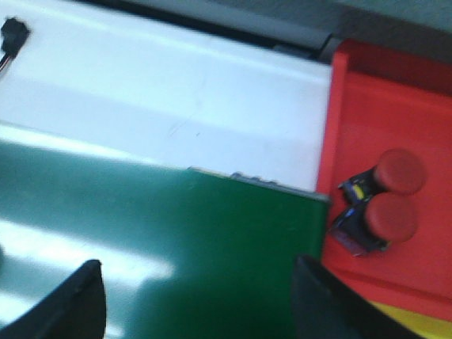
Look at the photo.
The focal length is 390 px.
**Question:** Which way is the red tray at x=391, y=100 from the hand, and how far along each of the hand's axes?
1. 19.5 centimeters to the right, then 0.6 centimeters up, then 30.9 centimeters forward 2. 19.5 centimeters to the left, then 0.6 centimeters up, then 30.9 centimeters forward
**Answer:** 1

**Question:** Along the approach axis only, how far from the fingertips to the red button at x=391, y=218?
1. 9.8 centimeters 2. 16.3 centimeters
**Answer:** 2

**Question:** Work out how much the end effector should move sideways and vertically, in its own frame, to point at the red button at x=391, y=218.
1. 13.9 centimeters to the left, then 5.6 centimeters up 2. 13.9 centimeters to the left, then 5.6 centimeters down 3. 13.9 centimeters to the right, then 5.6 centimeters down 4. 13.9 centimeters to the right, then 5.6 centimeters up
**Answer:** 3

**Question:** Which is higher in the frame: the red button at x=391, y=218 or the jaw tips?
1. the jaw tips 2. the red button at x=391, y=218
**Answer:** 2

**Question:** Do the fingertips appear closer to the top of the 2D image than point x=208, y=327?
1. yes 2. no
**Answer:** 1

